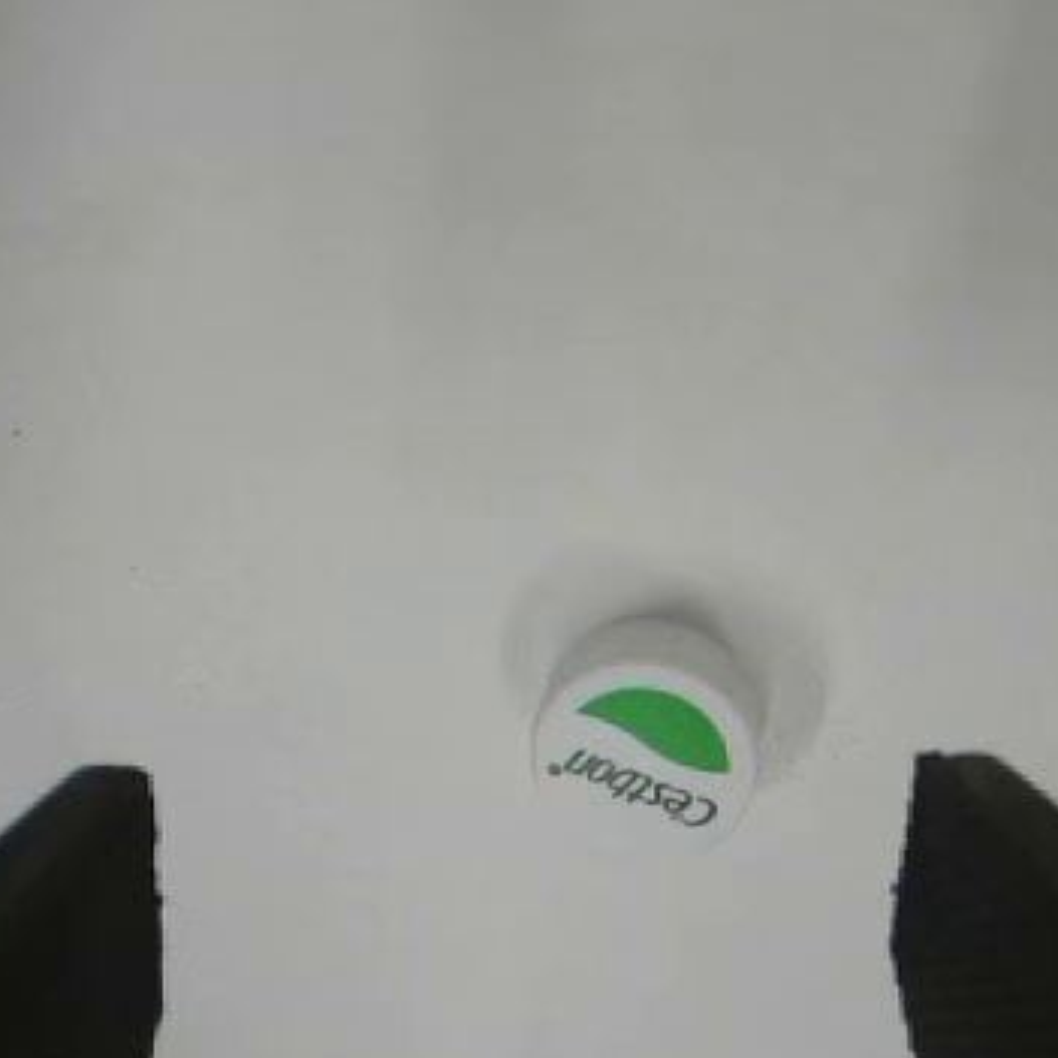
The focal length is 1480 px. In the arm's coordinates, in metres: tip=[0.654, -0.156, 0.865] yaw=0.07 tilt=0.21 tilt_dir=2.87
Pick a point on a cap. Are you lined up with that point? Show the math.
Cap: pixel (640, 736)
Spot straight below the gripper: (631, 567)
Error right in the picture: about 0.002 m
Error up in the picture: about -0.021 m
Picture right, in the arm's axes = (cos(yaw), sin(yaw)) = (cos(0.07), sin(0.07)) = (0.998, 0.070)
Picture up, in the arm's axes = (-sin(yaw), cos(yaw)) = (-0.070, 0.998)
Move = error right * picture right + error up * picture up = 0.002 * (0.998, 0.070) + (-0.021) * (-0.070, 0.998) = (0.003, -0.021) m
Goal = tip + move = (0.654, -0.156) + (0.003, -0.021) = (0.657, -0.177) m
Length of the move = sqrt(0.003^2 + (-0.021)^2) = 0.021 m
Lined up (within 0.02 m)? 0.021 >= 0.02, so no
